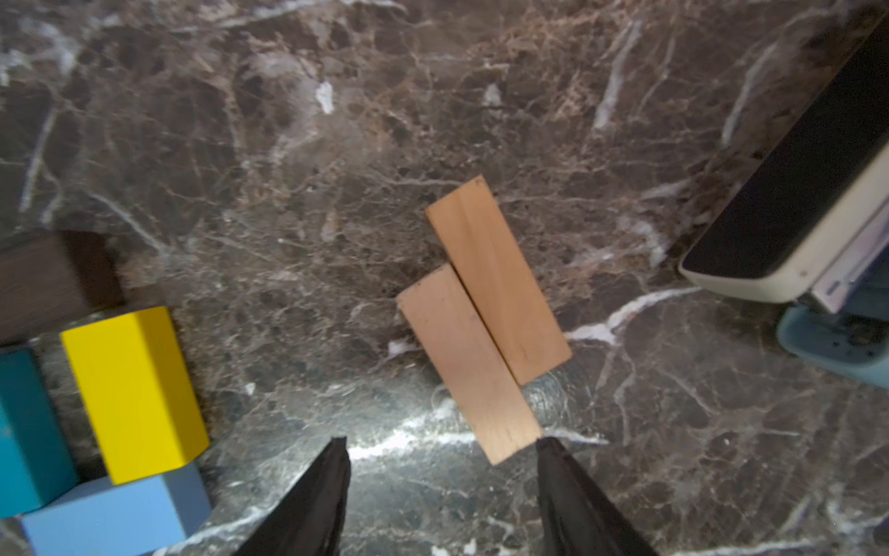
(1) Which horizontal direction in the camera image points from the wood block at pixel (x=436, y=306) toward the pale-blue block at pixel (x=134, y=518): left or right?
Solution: left
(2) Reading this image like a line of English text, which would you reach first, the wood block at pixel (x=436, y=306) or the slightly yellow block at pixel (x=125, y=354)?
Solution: the slightly yellow block
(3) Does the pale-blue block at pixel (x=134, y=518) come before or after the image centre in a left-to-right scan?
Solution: before
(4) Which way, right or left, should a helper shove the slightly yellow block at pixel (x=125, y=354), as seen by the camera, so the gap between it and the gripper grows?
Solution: left
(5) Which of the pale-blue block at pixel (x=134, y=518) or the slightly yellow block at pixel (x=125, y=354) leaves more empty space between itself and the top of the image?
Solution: the pale-blue block
